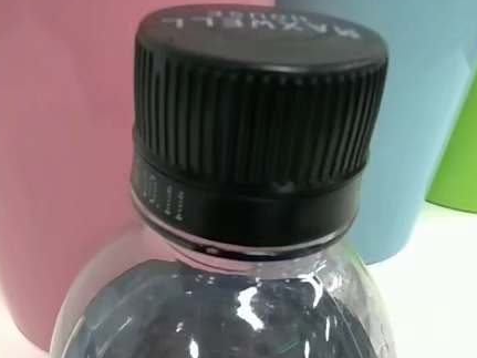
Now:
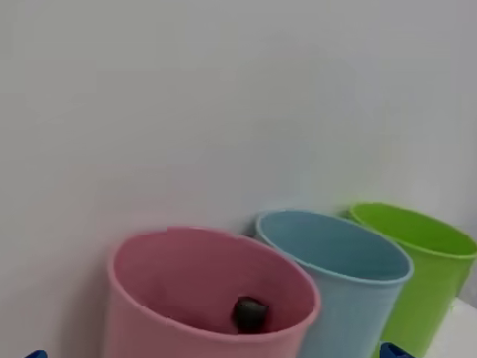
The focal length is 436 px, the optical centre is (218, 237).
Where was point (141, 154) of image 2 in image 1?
out of view
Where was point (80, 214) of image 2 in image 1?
out of view
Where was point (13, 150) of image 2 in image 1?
out of view
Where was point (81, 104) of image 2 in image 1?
out of view
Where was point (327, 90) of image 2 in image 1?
out of view
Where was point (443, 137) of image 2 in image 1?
out of view
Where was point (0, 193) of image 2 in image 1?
out of view
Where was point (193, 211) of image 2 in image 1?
out of view
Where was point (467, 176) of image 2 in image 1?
out of view
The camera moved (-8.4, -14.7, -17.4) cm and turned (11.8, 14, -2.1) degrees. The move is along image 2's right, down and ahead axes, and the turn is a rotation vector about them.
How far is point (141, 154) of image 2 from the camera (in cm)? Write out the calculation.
In image 1: out of view, so can't triangulate
Depth by eye: about 36.2 cm
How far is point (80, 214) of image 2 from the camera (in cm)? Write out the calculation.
In image 1: out of view, so can't triangulate
Depth by eye: about 35.1 cm
